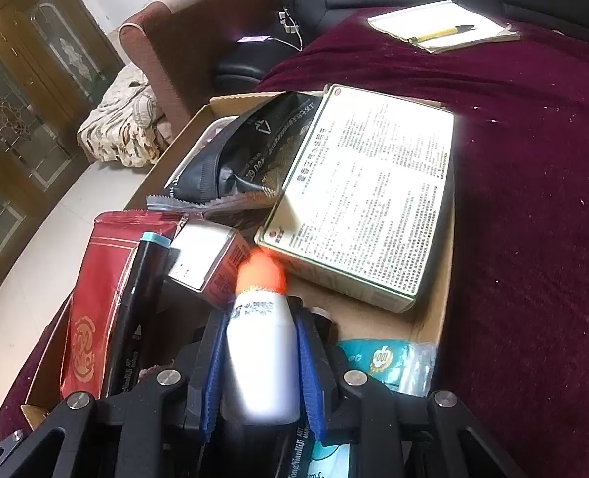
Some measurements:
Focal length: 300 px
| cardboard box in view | yes |
